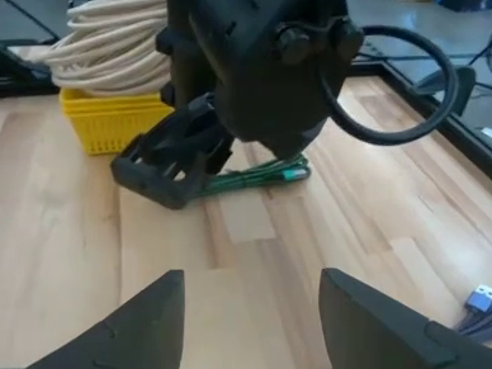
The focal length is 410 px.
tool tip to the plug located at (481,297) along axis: 173 millimeters
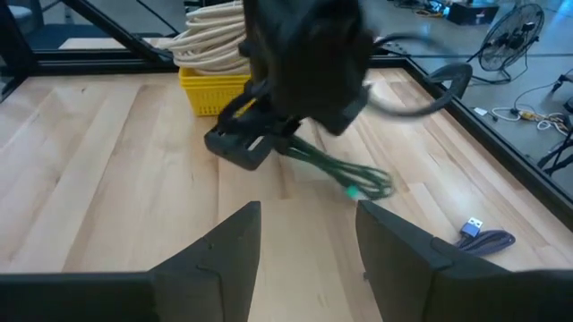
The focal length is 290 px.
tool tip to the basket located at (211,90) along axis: 330 millimeters
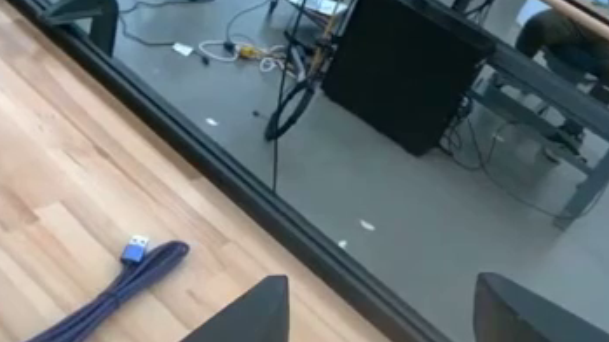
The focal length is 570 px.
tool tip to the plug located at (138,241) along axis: 300 millimeters
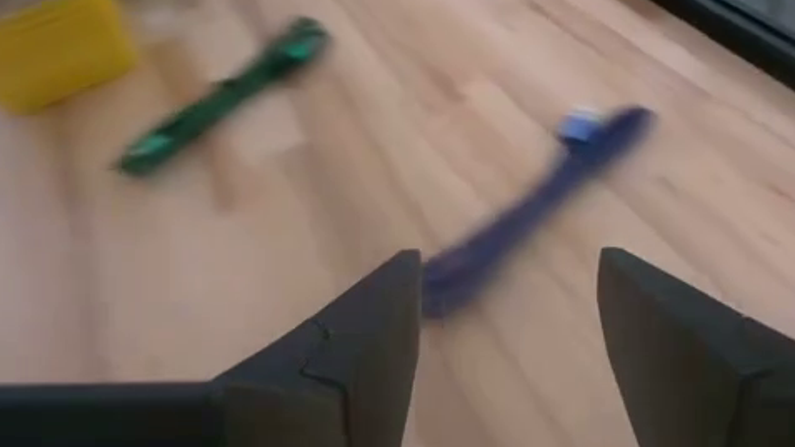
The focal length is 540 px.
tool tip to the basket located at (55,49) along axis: 273 millimeters
